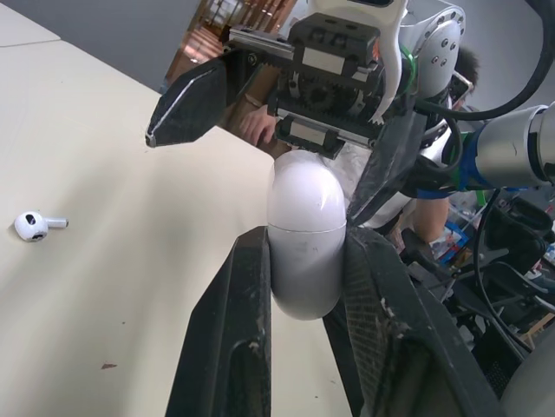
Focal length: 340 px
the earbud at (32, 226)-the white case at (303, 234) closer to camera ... the white case
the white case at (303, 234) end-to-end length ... 0.045 m
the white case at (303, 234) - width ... 0.019 m
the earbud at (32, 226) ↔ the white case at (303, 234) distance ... 0.202 m
